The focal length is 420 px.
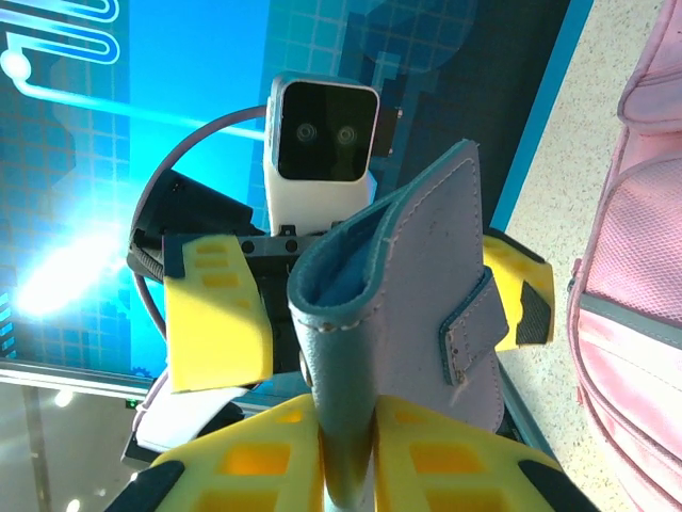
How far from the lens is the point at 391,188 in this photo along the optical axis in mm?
695

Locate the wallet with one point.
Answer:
(395, 288)

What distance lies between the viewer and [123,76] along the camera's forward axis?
0.60 metres

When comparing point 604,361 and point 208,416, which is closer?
point 604,361

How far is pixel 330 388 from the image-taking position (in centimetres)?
6.5

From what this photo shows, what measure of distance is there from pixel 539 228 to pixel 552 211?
29 millimetres

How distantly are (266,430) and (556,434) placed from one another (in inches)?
18.41

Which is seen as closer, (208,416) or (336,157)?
(336,157)

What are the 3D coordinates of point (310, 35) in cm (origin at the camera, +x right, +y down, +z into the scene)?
(-4.6, -32.5, 60.0)

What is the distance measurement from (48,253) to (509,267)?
2.605 ft

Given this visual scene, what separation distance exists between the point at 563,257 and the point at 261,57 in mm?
486

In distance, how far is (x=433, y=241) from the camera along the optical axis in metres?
0.10

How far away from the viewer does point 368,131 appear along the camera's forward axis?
0.606 ft

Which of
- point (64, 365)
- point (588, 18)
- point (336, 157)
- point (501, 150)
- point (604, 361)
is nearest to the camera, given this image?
point (336, 157)

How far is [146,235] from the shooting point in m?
0.23

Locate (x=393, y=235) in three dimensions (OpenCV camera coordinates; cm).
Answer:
(1.0, -0.5, 7.8)

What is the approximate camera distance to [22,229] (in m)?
0.69

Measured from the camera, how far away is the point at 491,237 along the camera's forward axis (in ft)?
0.61
